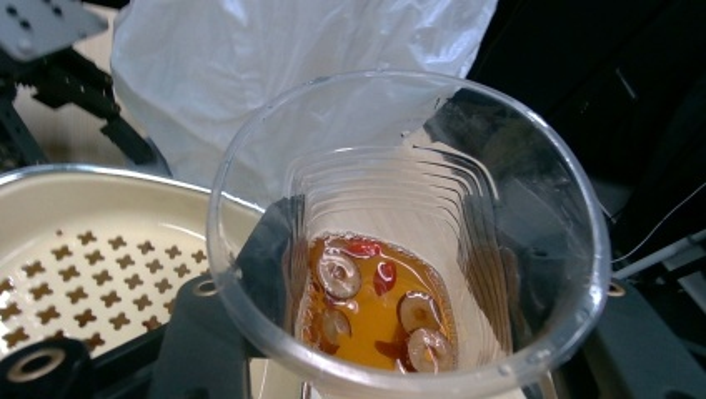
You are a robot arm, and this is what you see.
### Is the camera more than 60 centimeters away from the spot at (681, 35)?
yep

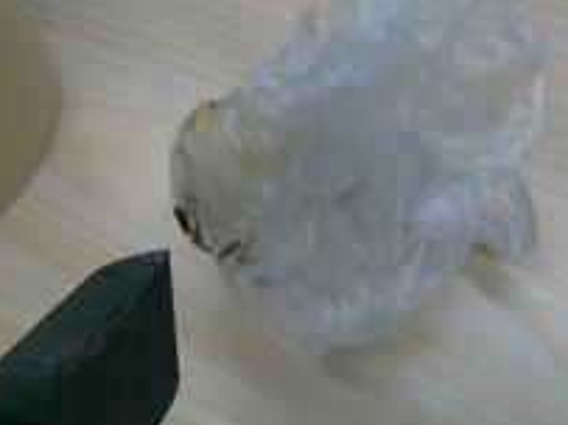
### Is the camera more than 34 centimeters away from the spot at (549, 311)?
nope

